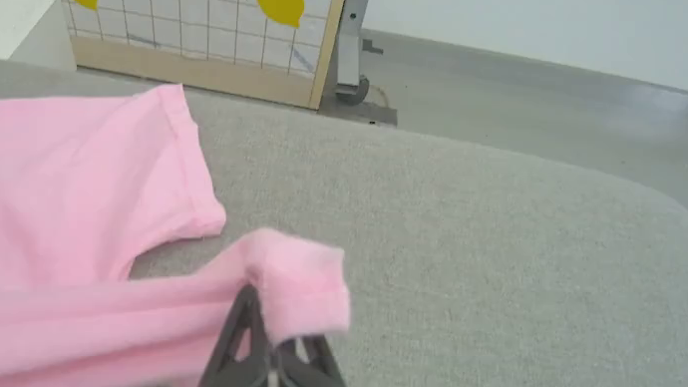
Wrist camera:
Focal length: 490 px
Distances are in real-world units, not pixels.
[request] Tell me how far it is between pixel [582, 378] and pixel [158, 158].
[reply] 28.0 cm
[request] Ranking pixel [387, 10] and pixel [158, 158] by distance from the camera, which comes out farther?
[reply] Pixel [387, 10]
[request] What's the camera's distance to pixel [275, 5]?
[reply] 81.8 cm
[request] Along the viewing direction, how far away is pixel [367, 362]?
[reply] 25.7 cm
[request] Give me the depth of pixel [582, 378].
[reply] 28.9 cm
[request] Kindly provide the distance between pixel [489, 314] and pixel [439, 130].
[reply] 75.5 cm
